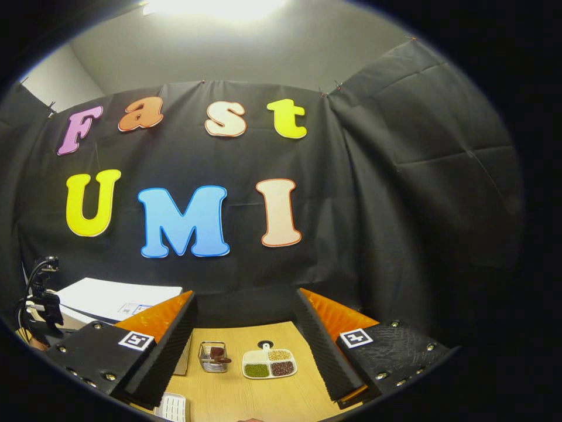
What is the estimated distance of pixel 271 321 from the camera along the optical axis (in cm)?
68.7

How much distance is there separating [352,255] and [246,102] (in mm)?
923

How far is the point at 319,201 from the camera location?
808 mm

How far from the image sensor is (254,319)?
0.663 metres

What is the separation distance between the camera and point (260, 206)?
730 millimetres

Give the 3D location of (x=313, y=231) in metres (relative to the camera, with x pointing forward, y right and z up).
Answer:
(0.789, 0.140, -0.096)

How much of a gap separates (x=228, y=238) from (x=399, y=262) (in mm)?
670

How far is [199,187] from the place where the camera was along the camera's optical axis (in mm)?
649

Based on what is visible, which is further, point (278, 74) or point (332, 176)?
point (278, 74)

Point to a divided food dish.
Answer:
[269,363]

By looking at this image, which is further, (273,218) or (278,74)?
(278,74)

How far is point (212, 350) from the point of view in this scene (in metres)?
0.373

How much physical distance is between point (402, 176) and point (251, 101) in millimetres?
764

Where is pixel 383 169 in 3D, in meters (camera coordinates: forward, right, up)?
(0.655, 0.419, 0.186)

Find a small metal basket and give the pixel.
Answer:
[213, 357]

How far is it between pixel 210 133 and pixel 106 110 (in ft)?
1.972

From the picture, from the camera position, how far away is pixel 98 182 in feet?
1.532

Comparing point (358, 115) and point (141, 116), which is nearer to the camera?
point (141, 116)

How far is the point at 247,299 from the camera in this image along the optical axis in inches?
26.27
